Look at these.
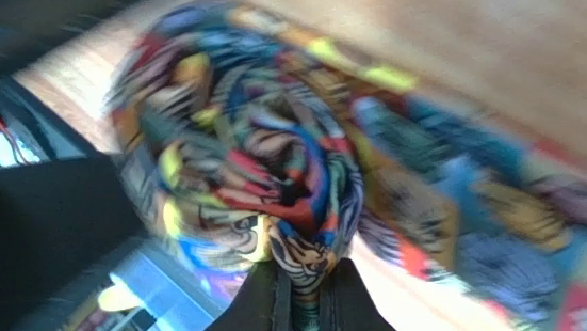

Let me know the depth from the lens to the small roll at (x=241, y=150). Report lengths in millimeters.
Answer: It's about 130mm away.
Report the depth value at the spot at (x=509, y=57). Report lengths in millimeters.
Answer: Close to 97mm.
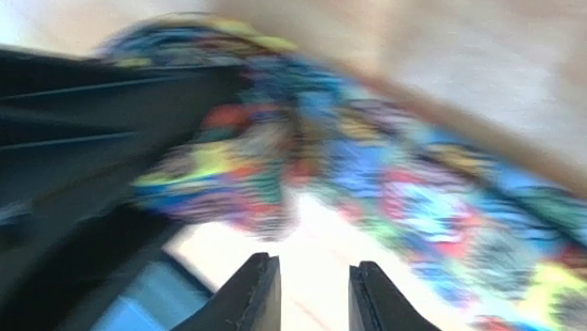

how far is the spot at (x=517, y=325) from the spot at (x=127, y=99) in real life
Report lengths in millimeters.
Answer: roughly 120mm
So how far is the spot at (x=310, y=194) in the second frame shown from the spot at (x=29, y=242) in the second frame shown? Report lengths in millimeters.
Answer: It comes to 97mm.
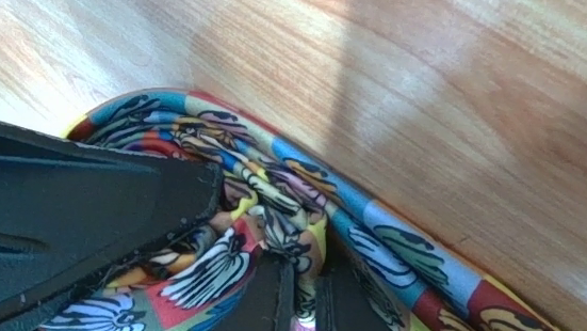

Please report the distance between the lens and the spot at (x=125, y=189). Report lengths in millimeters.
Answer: It's roughly 139mm from the lens.
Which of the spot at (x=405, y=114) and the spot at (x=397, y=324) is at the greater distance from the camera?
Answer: The spot at (x=397, y=324) is the more distant one.
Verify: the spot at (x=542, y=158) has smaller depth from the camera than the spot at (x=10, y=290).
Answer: Yes.
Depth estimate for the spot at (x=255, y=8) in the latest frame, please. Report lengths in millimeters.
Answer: Close to 109mm.
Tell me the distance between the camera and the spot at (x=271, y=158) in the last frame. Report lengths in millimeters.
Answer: Its depth is about 138mm.
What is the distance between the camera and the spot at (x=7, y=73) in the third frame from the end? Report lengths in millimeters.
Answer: Around 140mm.
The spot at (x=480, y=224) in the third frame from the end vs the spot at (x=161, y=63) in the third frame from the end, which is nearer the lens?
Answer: Pretty sure it's the spot at (x=480, y=224) in the third frame from the end.
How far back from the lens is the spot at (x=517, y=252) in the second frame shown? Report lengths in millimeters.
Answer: Somewhere near 159mm.
